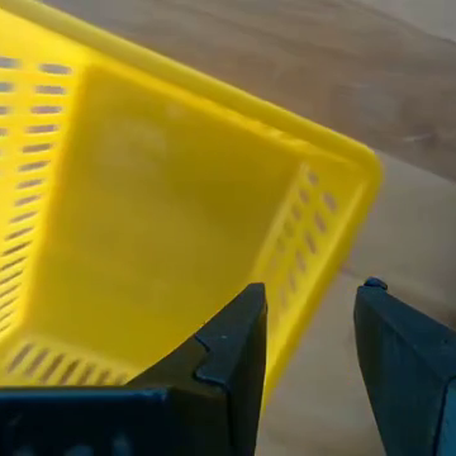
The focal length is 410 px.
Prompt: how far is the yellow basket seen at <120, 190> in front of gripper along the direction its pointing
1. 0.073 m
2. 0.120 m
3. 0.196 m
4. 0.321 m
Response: 1

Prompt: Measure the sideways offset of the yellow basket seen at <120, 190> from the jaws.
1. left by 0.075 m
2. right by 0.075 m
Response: 1

